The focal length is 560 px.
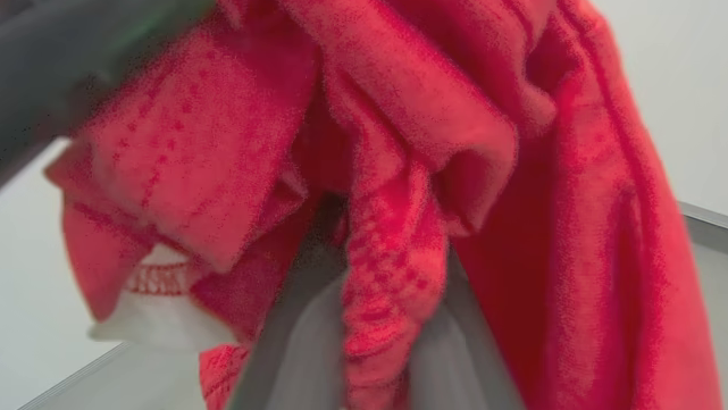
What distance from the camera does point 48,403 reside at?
0.683 m

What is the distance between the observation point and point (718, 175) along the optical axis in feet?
2.312

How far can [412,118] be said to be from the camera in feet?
0.248

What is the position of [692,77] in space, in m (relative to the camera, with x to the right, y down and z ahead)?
(0.397, -0.153, 0.660)

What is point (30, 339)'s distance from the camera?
63.2 centimetres

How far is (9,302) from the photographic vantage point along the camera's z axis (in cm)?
60.5

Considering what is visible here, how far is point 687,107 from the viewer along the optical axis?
2.244ft

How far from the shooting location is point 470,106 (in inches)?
3.04

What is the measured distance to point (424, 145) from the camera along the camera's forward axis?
7.7 centimetres

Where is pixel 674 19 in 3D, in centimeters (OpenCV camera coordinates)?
(36.9, -21.9, 63.8)

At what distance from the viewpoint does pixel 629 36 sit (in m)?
0.685
